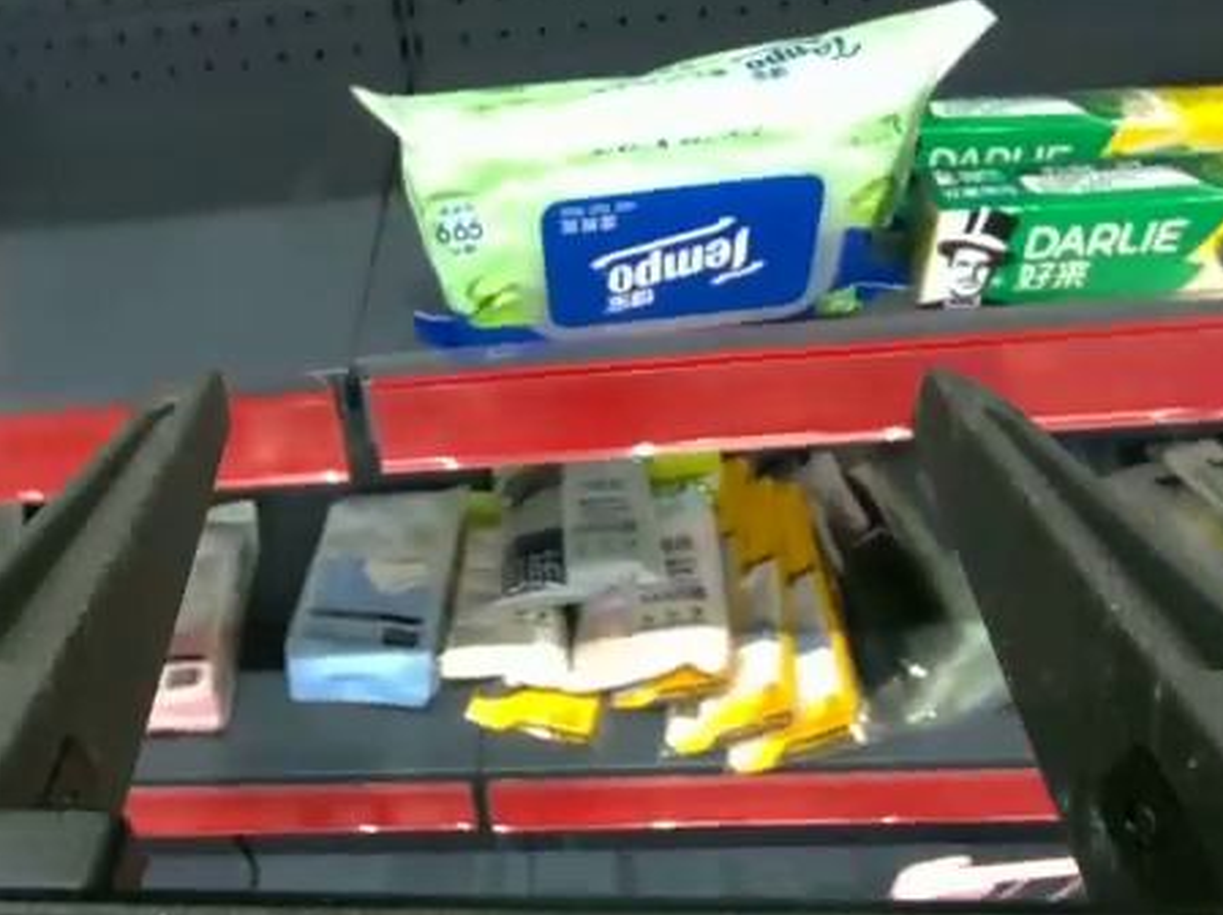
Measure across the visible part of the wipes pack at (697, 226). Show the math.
True span ~ 8.9 cm
Edges: (674, 65), (712, 321)
Span in pixels = sqrt((712 - 674)**2 + (321 - 65)**2) = 259 px
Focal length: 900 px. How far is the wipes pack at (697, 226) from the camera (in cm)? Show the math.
Distance from the camera = focal length * true span / span in pixels = 900 * 8.9 / 259 = 30.9 cm
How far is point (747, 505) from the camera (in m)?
0.750
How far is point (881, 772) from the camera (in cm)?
65.1
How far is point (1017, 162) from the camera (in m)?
0.334
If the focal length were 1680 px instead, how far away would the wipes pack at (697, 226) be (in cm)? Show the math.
Distance from the camera = focal length * true span / span in pixels = 1680 * 8.9 / 259 = 57.7 cm
